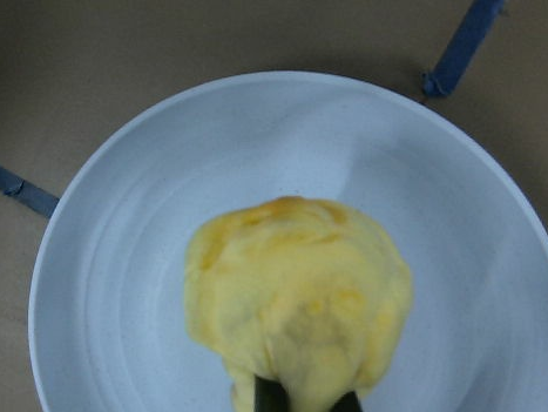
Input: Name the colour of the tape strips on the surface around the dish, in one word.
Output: Blue
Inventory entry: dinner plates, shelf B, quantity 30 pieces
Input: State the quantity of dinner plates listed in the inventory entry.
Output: The entry lists 30 pieces.
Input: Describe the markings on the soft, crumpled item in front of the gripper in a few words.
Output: Uneven darker, orange-brown patches
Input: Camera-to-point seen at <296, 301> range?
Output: The point seen at <296, 301> sits about 14.3 cm away.
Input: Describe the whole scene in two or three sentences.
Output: A soft, crumpled yellow item is at the dark tips of a gripper, over a round white dish. The dish sits on a brown surface with strips of blue tape on it. The picture is dim and slightly blurry.
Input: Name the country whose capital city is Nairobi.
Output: Nairobi is the capital of Kenya.
